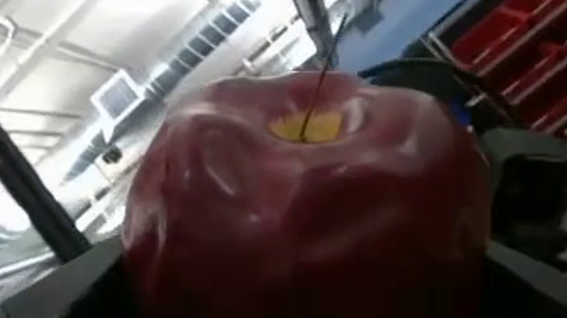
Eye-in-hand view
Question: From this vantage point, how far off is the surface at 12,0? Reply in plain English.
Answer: The depth is 2.77 metres.

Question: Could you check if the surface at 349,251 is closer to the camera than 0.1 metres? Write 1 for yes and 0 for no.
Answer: 1

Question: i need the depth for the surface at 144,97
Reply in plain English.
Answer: Somewhere near 4.14 metres.

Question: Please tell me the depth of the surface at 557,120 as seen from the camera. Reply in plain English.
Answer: I'd estimate 4.10 metres.

